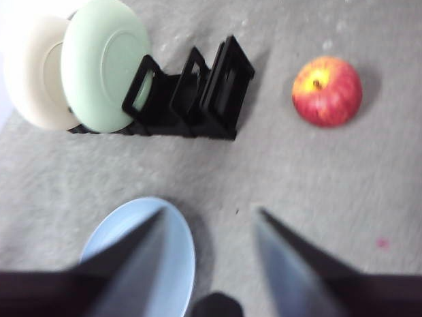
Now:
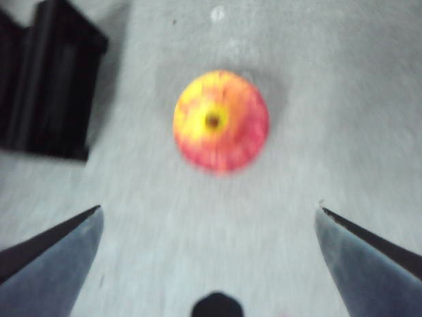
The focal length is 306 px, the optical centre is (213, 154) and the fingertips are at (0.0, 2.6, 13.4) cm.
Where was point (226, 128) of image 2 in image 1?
[326, 85]
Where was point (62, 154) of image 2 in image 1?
[223, 125]
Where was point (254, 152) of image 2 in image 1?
[349, 101]
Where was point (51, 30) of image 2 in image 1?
[227, 53]
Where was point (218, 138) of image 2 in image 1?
[321, 90]
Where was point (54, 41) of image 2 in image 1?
[227, 62]
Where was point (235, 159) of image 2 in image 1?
[333, 103]
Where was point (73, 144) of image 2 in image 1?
[228, 124]
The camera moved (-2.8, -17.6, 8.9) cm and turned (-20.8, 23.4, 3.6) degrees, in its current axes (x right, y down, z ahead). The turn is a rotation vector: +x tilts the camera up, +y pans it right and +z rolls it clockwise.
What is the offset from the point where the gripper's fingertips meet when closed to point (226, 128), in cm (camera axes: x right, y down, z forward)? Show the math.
Match in image 1: (326, 85)
Lens distortion: small
Without the rotation = (326, 85) rotated by (20.8, -23.4, -3.6) degrees = (194, -44)
Disparity in y = -44 - 128 = -172 px
Pixels from centre = -44 - 154 = -198 px
Depth = (focal length * move down - pixels from centre * move ahead) / disparity = (306 * (-17.6) - (-198) * 8.9) / (-172) = (-5385.6 - (-1762.2)) / (-172) = -3623.4 / (-172) = 21.1 cm
Right of the camera = (x - centre x) * depth / focal length = (226 - 213) * 21.1 / 306 = 0.9 cm
Down from the camera = (y - centre y) * depth / focal length = (128 - 154) * 21.1 / 306 = -1.8 cm
From the fingertips = (right, down, depth) - fingertips = (0.9, -1.8, 21.1) - (0.0, 2.6, 13.4) = (0.9, -4.4, 7.7) cm
Between the fingers? no
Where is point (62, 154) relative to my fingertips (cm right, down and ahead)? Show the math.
Match in image 1: (223, 125)
Lens distortion: small
Without the rotation = (223, 125) rotated by (20.8, -23.4, -3.6) degrees = (78, -2)
Disparity in y = -2 - 154 = -156 px
Pixels from centre = -2 - 154 = -156 px
Depth = (focal length * move down - pixels from centre * move ahead) / disparity = (306 * (-17.6) - (-156) * 8.9) / (-156) = (-5385.6 - (-1388.4)) / (-156) = -3997.2 / (-156) = 25.6 cm
Right of the camera = (x - centre x) * depth / focal length = (62 - 213) * 25.6 / 306 = -12.6 cm
Down from the camera = (y - centre y) * depth / focal length = (154 - 154) * 25.6 / 306 = 0.0 cm
From the fingertips = (right, down, depth) - fingertips = (-12.6, 0.0, 25.6) - (0.0, 2.6, 13.4) = (-12.6, -2.6, 12.2) cm
Between the fingers? no
